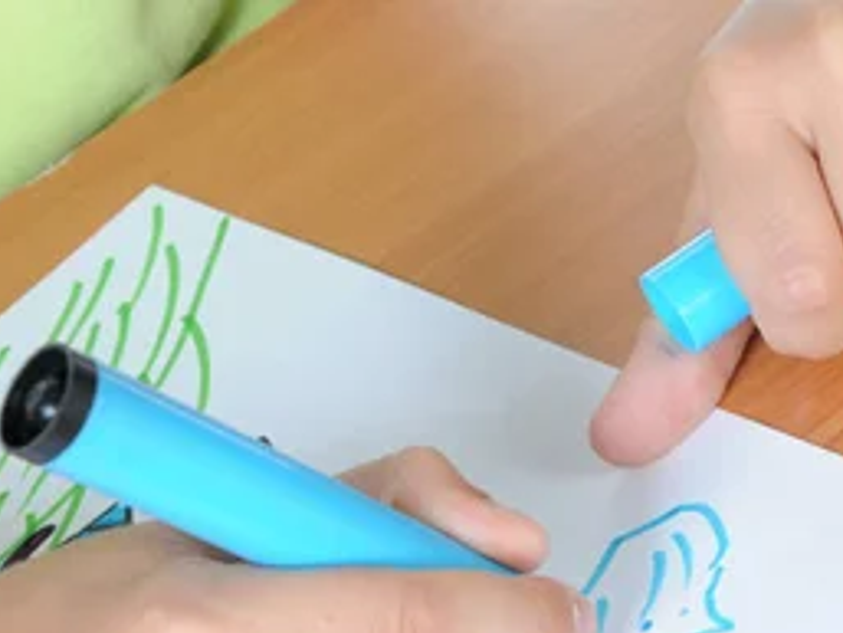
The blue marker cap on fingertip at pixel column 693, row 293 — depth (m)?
0.659 m

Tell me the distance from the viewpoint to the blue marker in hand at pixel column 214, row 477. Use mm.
576 mm

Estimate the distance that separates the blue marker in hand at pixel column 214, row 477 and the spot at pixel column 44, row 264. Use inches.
7.6 in

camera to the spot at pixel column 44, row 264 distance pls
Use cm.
75.0 cm

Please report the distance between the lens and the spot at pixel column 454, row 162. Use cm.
73.2 cm

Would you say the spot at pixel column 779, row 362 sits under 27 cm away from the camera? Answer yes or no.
no

